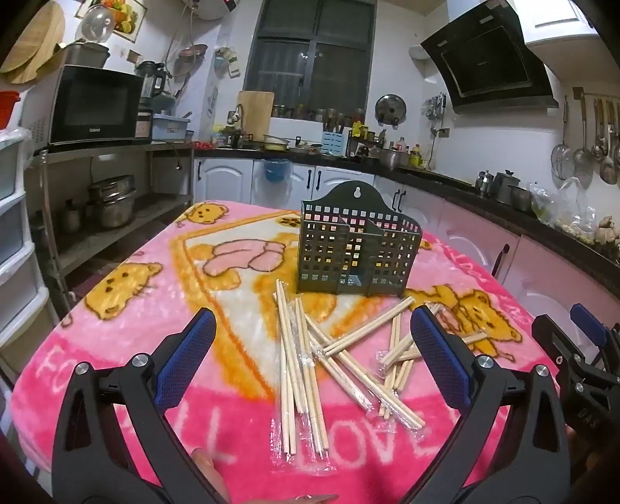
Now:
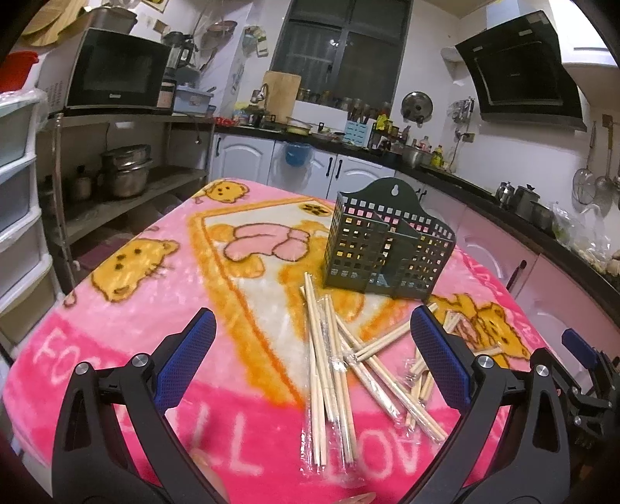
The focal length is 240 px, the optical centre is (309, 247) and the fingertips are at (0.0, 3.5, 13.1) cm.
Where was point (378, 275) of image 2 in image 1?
[349, 276]
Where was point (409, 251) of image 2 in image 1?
[375, 249]
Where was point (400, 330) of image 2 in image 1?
[372, 325]
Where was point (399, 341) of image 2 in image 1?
[372, 335]
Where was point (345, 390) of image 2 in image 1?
[314, 383]
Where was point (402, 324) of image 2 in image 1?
[375, 319]
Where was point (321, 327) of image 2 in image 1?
[291, 327]
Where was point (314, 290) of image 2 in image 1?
[286, 295]
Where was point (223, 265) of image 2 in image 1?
[202, 281]
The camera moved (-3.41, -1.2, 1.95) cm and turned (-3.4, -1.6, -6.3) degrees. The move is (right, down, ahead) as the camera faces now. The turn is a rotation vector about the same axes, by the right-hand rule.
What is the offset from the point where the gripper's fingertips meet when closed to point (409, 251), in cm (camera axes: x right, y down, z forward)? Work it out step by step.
In image 1: (375, 249)
Lens distortion: too large to triangulate
Depth ≈ 30.5 cm
Right of the camera ≈ 13.5 cm
Down from the camera ≈ 0.6 cm
Offset = (right, down, depth) - fingertips = (13.5, 0.6, 30.5) - (0.0, 3.5, 13.1) = (13.5, -2.9, 17.4) cm
Between the fingers? no
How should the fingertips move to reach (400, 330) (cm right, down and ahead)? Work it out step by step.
In image 1: (372, 325)
Lens distortion: too large to triangulate
Depth ≈ 25.6 cm
Right of the camera ≈ 10.8 cm
Down from the camera ≈ 9.9 cm
Offset = (right, down, depth) - fingertips = (10.8, 9.9, 25.6) - (0.0, 3.5, 13.1) = (10.8, 6.4, 12.5) cm
Between the fingers? no
